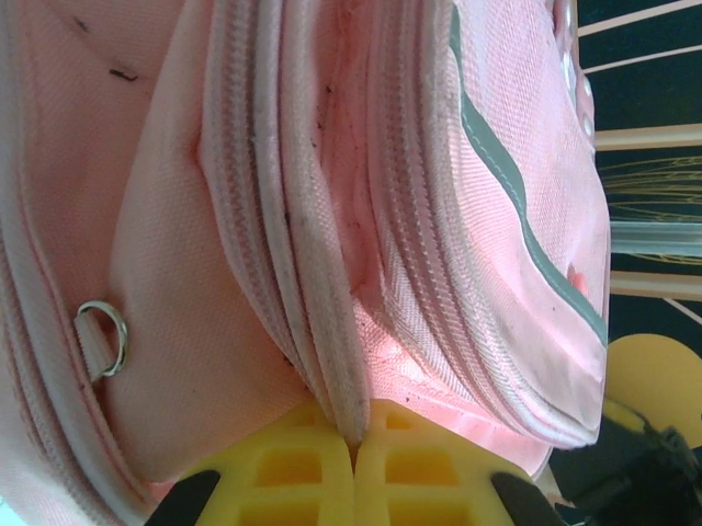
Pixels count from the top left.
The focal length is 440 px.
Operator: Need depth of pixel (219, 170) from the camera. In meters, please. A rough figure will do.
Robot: 0.07
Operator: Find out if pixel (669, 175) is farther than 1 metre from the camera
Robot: No.
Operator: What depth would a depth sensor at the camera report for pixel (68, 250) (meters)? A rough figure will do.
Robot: 0.08
